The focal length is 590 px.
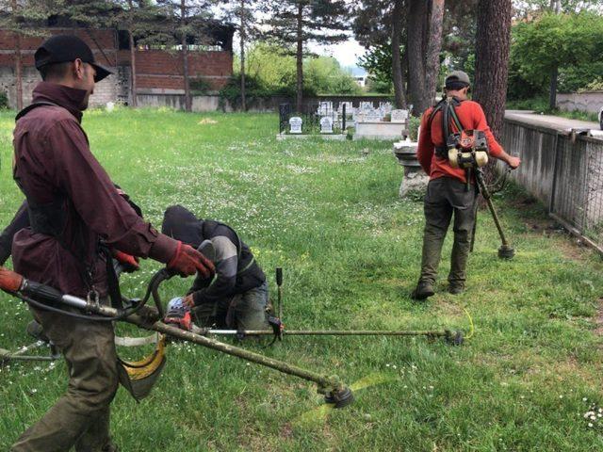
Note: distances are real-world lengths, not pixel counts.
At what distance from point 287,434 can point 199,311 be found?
1656mm

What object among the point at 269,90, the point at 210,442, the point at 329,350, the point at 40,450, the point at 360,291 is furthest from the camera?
the point at 269,90

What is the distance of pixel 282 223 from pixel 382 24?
2387cm

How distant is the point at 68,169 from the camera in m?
2.42

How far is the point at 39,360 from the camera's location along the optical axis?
414 centimetres

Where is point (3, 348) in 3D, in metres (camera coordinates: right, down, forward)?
(-2.20, 0.91, 4.34)

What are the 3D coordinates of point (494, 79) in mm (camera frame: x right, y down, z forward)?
(3038, -2310, 9297)

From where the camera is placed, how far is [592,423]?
3.35 meters

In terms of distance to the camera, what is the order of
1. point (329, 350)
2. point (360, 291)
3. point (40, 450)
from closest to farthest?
point (40, 450)
point (329, 350)
point (360, 291)

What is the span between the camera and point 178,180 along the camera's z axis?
12453 millimetres

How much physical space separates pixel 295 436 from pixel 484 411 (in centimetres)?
114

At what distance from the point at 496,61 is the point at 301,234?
428 centimetres

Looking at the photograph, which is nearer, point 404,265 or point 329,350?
point 329,350

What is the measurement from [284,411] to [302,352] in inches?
31.7

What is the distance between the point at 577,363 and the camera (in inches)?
164

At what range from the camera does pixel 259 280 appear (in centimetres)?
468

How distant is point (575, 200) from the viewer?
7.66 m

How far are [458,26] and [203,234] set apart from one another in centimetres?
2928

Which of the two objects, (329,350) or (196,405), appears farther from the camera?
(329,350)

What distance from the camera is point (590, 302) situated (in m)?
5.25

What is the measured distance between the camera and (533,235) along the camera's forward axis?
7.74 m

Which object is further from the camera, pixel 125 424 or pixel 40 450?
pixel 125 424

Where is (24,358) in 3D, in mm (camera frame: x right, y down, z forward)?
(-1894, 907, 4039)
